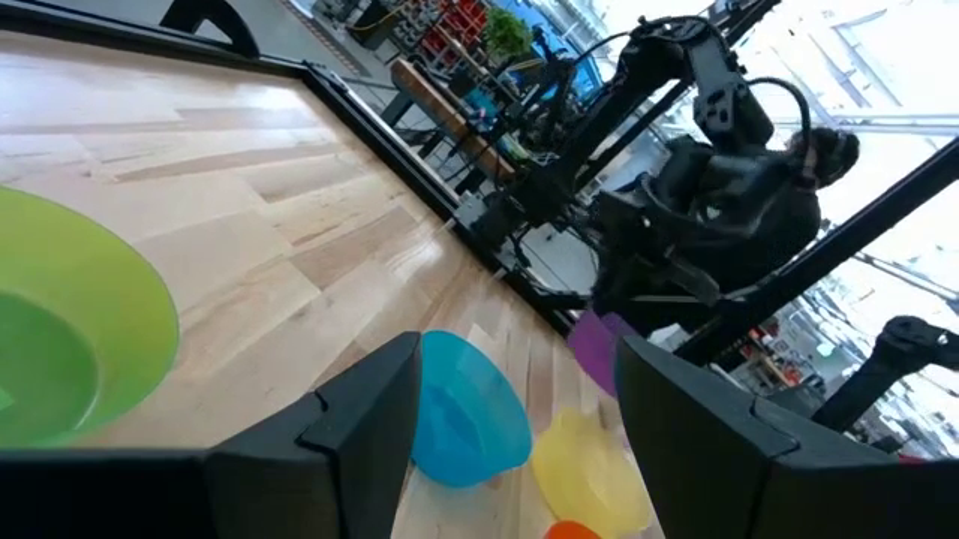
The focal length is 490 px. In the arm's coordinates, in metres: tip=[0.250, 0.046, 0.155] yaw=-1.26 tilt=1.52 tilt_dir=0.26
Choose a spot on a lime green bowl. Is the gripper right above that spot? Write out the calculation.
Lime green bowl: pixel (87, 313)
Spot straight below the gripper: below the image
Offset right in the image ≈ -0.111 m
Offset up in the image ≈ 0.102 m
Image right, in the arm's axes = (cos(yaw), sin(yaw)) = (cos(-1.26), sin(-1.26)) = (0.306, -0.952)
Image up, in the arm's axes = (-sin(yaw), cos(yaw)) = (0.952, 0.306)
Move = offset right · image right + offset up · image up = -0.111 · (0.306, -0.952) + 0.102 · (0.952, 0.306) = (0.063, 0.137) m
Target = tip + move = (0.250, 0.046) + (0.063, 0.137) = (0.313, 0.183) m
Length of the move = √(0.063² + 0.137²) = 0.151 m
Lined up (within 0.02 m)? 0.151 ≥ 0.02, so no
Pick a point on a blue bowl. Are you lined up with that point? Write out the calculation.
Blue bowl: pixel (474, 436)
Spot straight below the gripper: below the image
Offset right in the image ≈ 0.134 m
Offset up in the image ≈ 0.211 m
Image right, in the arm's axes = (cos(yaw), sin(yaw)) = (cos(-1.26), sin(-1.26)) = (0.306, -0.952)
Image up, in the arm's axes = (-sin(yaw), cos(yaw)) = (0.952, 0.306)
Move = offset right · image right + offset up · image up = 0.134 · (0.306, -0.952) + 0.211 · (0.952, 0.306) = (0.242, -0.063) m
Target = tip + move = (0.250, 0.046) + (0.242, -0.063) = (0.492, -0.017) m
Length of the move = √(0.242² + (-0.063)²) = 0.250 m
Lined up (within 0.02 m)? 0.250 ≥ 0.02, so no
